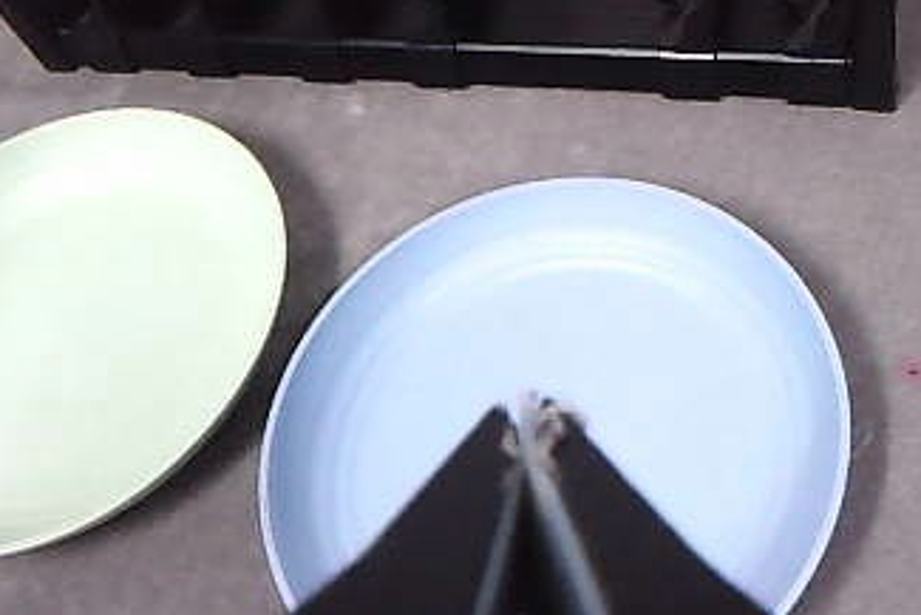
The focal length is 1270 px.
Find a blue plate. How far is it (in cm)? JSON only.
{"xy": [624, 301], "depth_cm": 47.4}
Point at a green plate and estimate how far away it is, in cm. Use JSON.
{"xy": [52, 324], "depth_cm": 52.9}
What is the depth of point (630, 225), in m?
0.478
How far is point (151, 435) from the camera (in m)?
0.488
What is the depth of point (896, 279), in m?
0.453
